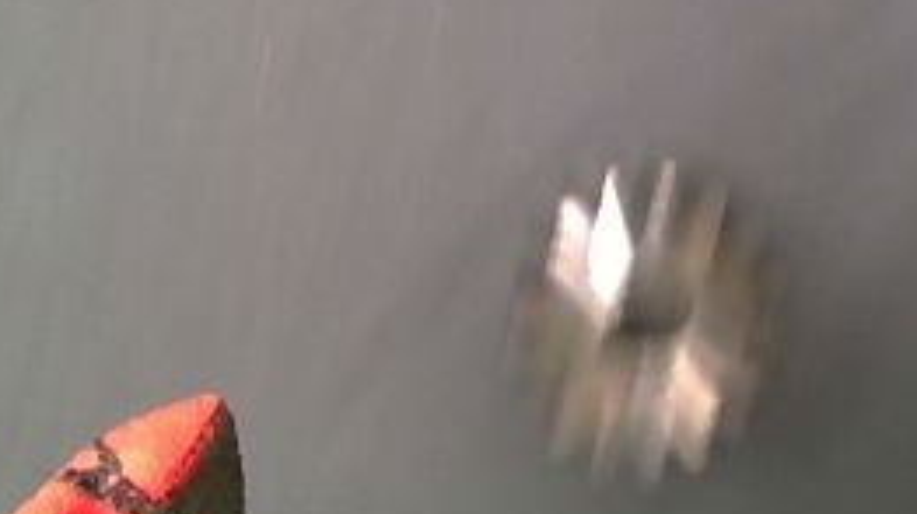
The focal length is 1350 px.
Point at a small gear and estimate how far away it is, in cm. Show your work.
Position in the image: (645, 291)
Endpoints: (519, 321), (764, 321)
Apparent span = 764 − 519 = 245 px
Real span ≈ 5.4 cm
Distance = focal length × real span ÷ apparent span = 1350 × 5.4 ÷ 245 = 29.8 cm
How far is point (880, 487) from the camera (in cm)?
30.6
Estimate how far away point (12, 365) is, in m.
0.279
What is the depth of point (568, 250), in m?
0.287
